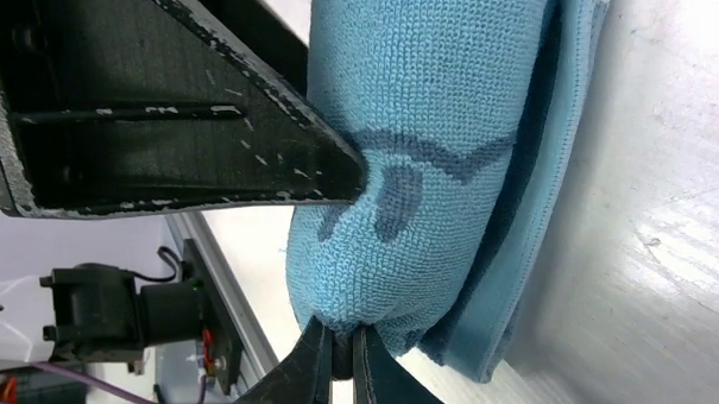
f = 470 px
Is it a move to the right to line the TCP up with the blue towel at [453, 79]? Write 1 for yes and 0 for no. 1
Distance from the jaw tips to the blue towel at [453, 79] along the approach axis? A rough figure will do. roughly 2 centimetres
